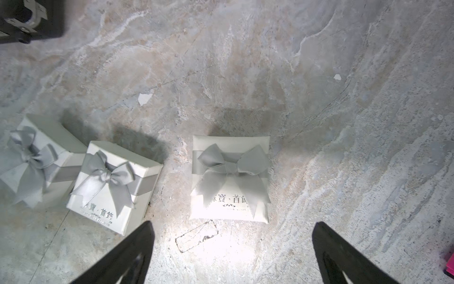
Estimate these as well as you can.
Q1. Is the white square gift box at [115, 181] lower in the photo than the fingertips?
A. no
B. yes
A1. A.

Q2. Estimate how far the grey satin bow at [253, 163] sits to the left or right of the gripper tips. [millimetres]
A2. 19 millimetres right

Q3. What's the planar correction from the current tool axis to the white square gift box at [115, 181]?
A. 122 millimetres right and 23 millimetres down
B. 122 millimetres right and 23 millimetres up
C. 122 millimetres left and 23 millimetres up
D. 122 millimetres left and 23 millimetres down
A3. D.

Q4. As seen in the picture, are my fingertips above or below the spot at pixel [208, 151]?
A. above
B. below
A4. B.

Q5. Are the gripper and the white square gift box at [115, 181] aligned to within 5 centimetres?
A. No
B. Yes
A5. A.

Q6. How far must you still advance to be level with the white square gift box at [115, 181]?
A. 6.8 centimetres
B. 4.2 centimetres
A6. A.

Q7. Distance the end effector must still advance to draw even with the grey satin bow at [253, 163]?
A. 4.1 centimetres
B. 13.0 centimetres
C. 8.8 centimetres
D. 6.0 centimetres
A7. D.

